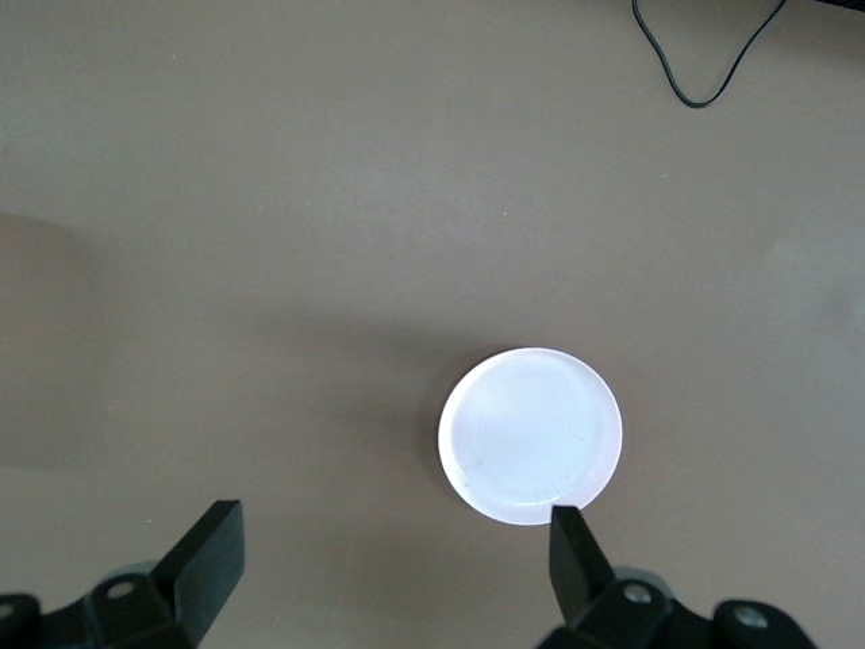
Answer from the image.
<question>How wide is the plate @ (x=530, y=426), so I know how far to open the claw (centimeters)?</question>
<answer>18.4</answer>
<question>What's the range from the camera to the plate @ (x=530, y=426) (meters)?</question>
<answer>0.534</answer>
